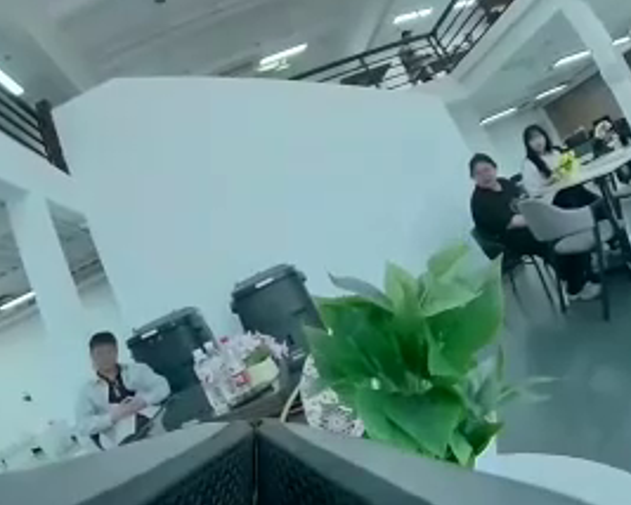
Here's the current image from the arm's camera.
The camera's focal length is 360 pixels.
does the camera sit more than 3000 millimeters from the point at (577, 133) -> Yes
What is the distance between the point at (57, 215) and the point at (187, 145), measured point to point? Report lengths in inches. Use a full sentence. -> The vector from the point at (57, 215) to the point at (187, 145) has a length of 53.2 inches.
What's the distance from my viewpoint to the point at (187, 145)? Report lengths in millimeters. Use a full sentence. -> The camera sees the point at (187, 145) at a depth of 3010 millimeters.
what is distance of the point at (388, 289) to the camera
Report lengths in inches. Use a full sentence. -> Along the camera's viewing axis, the point at (388, 289) is 12.3 inches out.
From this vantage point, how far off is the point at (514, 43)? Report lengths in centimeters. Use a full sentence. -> The z-distance from the camera to the point at (514, 43) is 401.9 centimeters.
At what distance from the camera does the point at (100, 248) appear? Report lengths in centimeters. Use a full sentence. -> The camera is separated from the point at (100, 248) by 284.2 centimeters.
